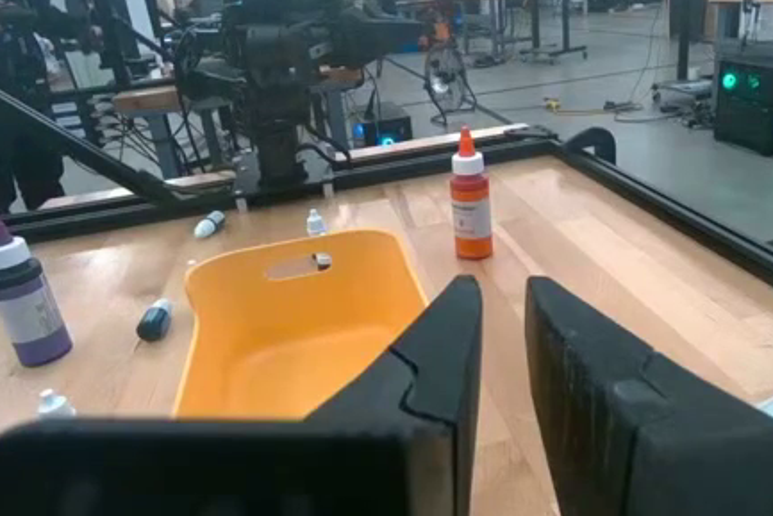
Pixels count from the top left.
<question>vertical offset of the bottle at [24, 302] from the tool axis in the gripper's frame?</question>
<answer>5.9 in down</answer>
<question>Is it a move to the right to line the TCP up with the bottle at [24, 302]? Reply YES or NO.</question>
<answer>NO</answer>
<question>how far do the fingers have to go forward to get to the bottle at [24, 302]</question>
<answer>about 10.8 in</answer>
